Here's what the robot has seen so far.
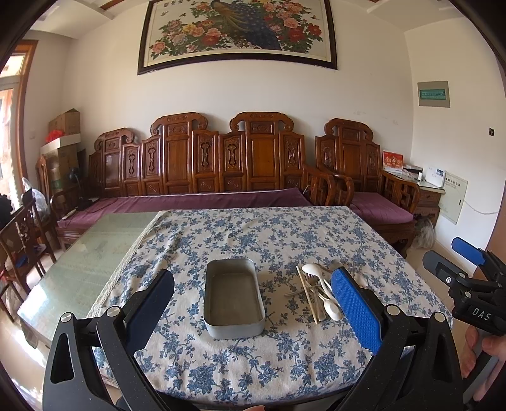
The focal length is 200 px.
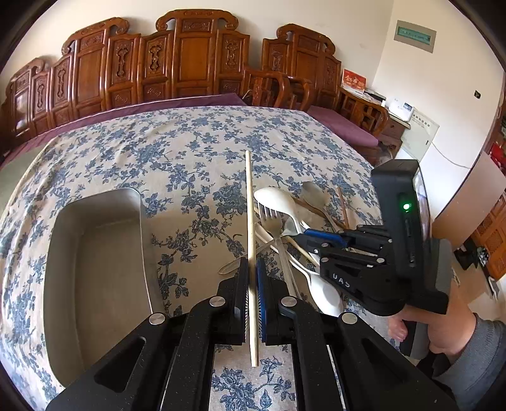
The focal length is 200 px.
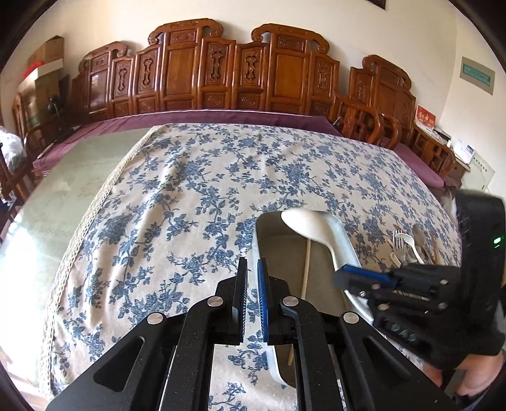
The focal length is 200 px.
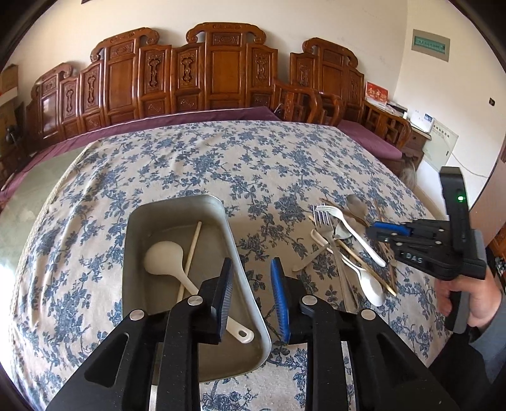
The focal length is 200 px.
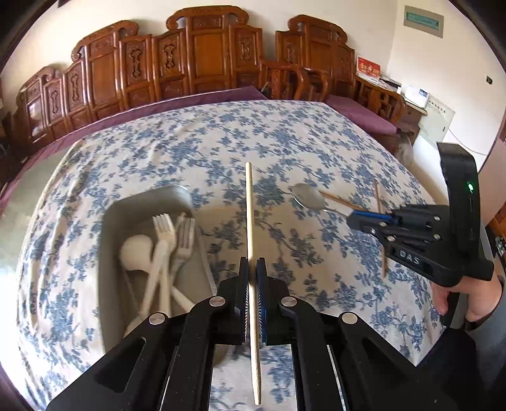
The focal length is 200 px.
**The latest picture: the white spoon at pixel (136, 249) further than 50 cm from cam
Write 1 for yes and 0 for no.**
0

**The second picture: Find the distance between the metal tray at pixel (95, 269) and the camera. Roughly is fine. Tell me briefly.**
About 17 cm.

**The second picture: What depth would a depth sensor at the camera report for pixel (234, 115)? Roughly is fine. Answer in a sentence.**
Pixel (234, 115) sits about 53 cm away.

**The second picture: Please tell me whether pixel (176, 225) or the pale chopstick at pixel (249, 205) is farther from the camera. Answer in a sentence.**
I'd go with pixel (176, 225).

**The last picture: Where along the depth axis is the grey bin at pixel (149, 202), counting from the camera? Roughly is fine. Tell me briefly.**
Estimated at 23 cm.

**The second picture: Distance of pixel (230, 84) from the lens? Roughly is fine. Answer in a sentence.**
The depth is 105 cm.

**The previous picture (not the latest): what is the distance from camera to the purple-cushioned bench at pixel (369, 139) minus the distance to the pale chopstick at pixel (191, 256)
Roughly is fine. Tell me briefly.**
75 cm, approximately.

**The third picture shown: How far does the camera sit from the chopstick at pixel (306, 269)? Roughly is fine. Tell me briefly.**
Maybe 26 cm.

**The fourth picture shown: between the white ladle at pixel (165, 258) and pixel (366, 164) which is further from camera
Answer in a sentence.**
The farther one is pixel (366, 164).

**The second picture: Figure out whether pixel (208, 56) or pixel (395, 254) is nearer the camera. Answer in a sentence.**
Pixel (395, 254) is closest.

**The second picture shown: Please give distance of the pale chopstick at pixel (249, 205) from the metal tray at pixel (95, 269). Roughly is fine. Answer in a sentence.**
That's roughly 20 cm.

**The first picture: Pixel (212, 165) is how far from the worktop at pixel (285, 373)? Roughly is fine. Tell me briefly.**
Close to 148 cm.

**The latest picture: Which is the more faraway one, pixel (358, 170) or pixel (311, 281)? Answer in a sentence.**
That would be pixel (358, 170).

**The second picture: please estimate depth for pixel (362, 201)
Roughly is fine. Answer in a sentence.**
Its depth is about 34 cm.

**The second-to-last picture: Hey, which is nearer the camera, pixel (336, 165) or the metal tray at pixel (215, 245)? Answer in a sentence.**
The metal tray at pixel (215, 245) is the nearer one.

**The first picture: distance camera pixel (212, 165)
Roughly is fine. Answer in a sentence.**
The depth is 152 cm.

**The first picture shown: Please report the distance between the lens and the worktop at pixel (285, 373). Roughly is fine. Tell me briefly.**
About 27 cm.

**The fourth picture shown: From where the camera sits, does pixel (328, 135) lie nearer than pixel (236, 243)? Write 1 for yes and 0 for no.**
0

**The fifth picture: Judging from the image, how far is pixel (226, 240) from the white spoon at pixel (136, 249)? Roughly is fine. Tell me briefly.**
12 cm or so.

